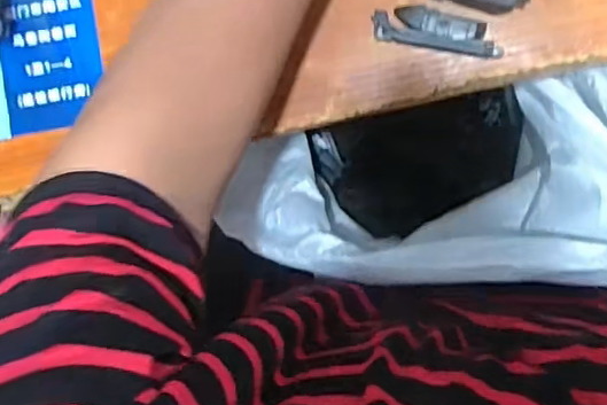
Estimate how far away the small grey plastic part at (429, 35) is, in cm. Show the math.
Opposite edges: (373, 28), (502, 49)
Physical size ≈ 7.6 cm
Apparent size = √((502 - 373)² + (49 - 28)²) = 131 px
Focal length ≈ 650 px
Depth = focal length · physical size / apparent size = 650 · 7.6 / 131 = 37.7 cm
